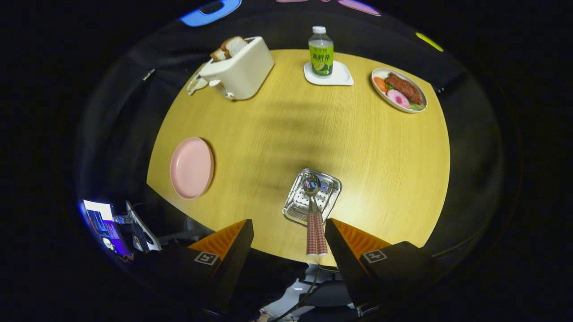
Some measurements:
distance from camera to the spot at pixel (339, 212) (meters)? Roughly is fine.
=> approximately 0.30 meters
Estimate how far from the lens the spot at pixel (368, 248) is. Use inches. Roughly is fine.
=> approximately 3 inches
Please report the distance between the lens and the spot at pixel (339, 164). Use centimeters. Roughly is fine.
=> approximately 31 centimeters
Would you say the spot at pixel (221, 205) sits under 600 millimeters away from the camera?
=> yep
